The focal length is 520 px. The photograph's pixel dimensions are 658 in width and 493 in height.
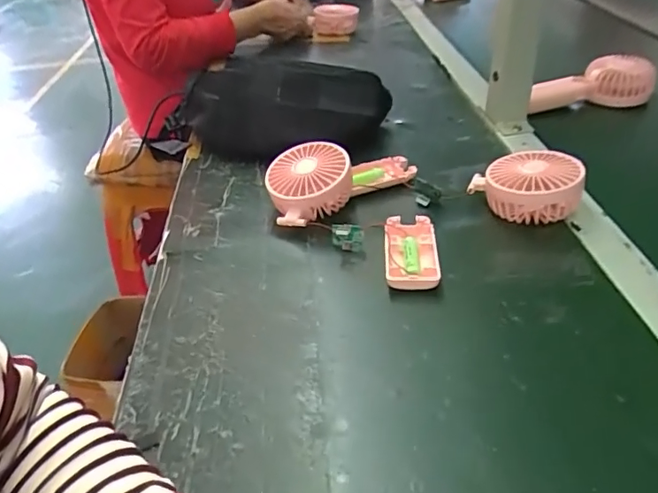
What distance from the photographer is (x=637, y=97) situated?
719 millimetres

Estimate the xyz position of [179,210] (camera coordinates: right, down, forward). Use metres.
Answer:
(-0.165, -0.040, 0.572)

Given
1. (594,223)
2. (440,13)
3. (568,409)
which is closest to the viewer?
(568,409)

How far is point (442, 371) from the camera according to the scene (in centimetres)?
38.1

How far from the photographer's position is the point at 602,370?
36.8 cm

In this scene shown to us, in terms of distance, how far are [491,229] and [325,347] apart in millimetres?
216

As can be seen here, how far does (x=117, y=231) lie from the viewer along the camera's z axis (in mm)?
1161

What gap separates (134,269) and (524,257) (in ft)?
3.241

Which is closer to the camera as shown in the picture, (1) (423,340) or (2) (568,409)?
(2) (568,409)

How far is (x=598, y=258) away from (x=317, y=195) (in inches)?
10.16

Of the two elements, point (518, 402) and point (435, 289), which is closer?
point (518, 402)

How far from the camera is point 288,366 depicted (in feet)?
1.304

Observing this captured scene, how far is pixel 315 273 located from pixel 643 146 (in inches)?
20.67

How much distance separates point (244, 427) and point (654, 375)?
280 millimetres

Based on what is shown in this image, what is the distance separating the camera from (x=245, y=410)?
0.369 metres

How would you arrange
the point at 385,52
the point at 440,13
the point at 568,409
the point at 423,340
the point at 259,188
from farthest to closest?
the point at 440,13
the point at 385,52
the point at 259,188
the point at 423,340
the point at 568,409

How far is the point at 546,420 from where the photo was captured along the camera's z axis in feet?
1.134

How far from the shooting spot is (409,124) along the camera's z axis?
2.364ft

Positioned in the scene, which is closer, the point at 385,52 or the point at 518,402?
the point at 518,402

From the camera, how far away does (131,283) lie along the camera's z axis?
125.7cm

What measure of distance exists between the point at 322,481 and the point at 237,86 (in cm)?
49.5

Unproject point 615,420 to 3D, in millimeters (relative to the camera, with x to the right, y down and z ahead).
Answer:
(181, 110, 338)

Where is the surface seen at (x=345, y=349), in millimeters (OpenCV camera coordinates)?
(12, 79, 405)
